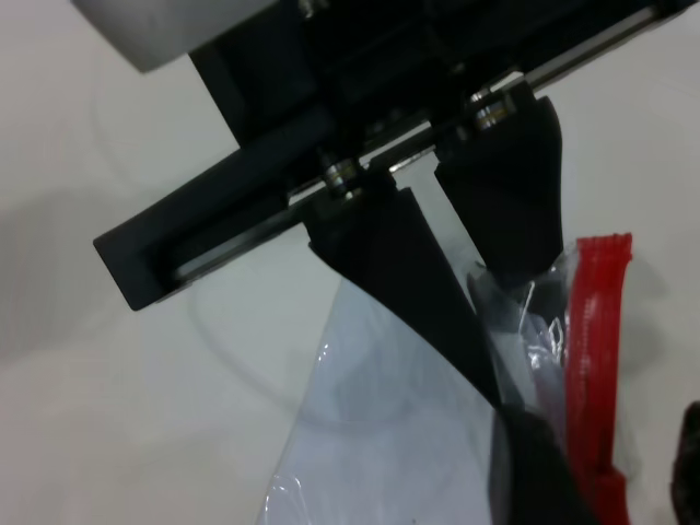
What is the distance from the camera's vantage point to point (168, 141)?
416mm

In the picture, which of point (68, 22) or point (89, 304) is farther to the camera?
point (68, 22)

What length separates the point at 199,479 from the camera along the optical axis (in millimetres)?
314

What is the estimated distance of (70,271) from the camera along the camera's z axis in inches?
15.54

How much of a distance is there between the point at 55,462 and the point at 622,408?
272mm

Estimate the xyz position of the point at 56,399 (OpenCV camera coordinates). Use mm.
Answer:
(-154, 70, 359)

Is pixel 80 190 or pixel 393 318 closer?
pixel 393 318

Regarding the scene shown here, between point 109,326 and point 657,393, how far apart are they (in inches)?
10.78

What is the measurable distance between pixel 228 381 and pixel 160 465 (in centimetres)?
5.0

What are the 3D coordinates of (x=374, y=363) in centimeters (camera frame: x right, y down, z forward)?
(1.4, 4.5, 31.0)

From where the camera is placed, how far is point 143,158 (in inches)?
16.41

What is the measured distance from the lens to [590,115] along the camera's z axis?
333 mm

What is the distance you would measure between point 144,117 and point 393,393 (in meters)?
0.252

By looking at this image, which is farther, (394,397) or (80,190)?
(80,190)

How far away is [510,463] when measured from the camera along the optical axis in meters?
0.102

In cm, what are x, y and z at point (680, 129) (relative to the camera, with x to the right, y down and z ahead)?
(15.8, -6.5, 31.5)

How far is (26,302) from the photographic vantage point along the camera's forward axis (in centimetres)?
39.5

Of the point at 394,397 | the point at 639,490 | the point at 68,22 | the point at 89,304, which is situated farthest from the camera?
the point at 68,22

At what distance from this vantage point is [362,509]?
0.931ft

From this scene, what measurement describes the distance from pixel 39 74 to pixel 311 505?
0.373 meters

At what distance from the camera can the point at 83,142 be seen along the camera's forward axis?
44.0cm

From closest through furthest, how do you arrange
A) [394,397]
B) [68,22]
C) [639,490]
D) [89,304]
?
[639,490]
[394,397]
[89,304]
[68,22]

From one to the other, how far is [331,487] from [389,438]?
0.033 metres
